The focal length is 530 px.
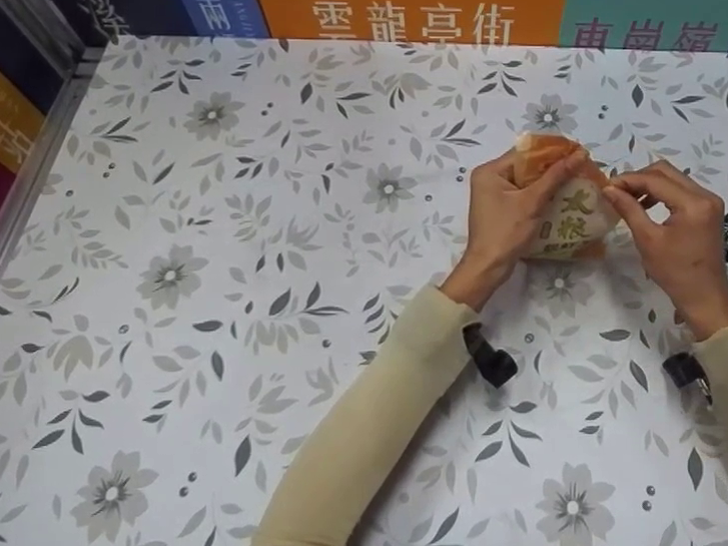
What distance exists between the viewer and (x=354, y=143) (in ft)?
2.158

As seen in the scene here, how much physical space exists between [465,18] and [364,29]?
134 mm

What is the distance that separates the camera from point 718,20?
1.980 ft

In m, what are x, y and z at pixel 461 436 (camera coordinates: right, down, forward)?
(0.091, 0.153, 0.483)

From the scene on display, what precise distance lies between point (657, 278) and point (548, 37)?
396 millimetres

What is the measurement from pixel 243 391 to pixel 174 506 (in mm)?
114

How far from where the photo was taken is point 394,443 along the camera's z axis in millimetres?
417

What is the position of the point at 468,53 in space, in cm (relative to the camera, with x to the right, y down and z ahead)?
(13.9, -28.8, 69.3)

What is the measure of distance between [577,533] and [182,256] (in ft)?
1.619

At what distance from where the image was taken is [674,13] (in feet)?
2.007

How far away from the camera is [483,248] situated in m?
0.432

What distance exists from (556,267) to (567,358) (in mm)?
101

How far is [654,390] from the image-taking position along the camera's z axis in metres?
0.470

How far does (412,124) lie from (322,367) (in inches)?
12.51

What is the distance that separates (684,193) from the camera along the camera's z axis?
394 millimetres

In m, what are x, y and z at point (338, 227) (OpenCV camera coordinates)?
(-0.027, -0.050, 0.607)

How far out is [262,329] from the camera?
22.36 inches

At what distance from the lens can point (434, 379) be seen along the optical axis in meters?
0.425
